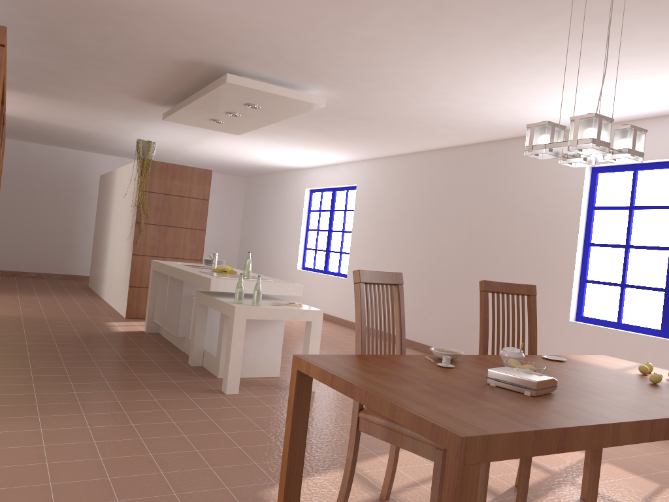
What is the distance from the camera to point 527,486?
2471 mm

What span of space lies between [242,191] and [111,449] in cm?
1018

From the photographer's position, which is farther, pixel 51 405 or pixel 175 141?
pixel 175 141

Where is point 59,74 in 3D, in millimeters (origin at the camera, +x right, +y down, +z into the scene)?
(-2598, -1665, 5480)

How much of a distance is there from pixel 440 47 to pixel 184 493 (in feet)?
9.75

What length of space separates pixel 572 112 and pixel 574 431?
398cm

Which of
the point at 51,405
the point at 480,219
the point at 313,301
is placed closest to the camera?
the point at 51,405

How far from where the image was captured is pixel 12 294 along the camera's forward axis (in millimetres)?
8294

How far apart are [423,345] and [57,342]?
13.2ft

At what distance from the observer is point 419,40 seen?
143 inches

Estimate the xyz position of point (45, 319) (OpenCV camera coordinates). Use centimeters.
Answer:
(-327, 77, 654)

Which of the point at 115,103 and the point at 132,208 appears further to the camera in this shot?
the point at 132,208

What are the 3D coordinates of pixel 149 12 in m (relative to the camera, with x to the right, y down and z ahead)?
(-1.17, -1.51, 3.66)

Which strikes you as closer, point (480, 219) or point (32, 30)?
point (32, 30)

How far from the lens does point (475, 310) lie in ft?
20.9

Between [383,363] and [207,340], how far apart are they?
3155mm

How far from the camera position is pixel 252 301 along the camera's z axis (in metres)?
4.40

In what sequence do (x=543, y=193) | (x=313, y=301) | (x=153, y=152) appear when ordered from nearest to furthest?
(x=543, y=193)
(x=153, y=152)
(x=313, y=301)

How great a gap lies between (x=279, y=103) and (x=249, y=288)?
1.66m

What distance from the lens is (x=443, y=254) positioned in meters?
6.90

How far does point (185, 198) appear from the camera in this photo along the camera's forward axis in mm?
7494

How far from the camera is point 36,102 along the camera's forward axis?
22.7 ft

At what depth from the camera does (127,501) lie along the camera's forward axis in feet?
7.92
